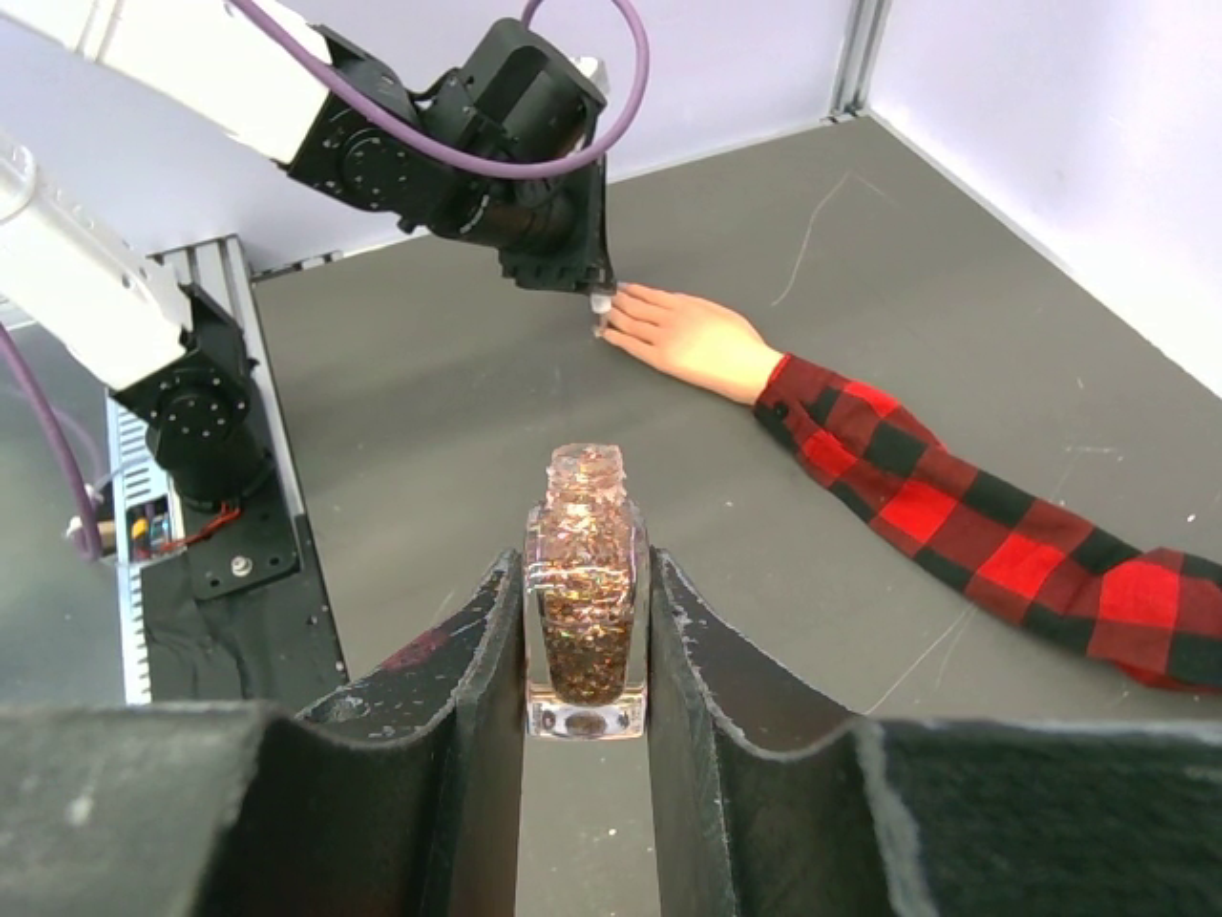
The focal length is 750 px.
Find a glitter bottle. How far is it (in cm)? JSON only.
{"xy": [587, 545], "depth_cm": 12.0}
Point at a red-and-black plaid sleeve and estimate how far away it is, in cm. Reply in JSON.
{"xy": [1058, 577], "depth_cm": 46.8}
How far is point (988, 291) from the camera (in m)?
0.684
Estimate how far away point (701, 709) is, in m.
0.076
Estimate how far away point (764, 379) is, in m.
0.568
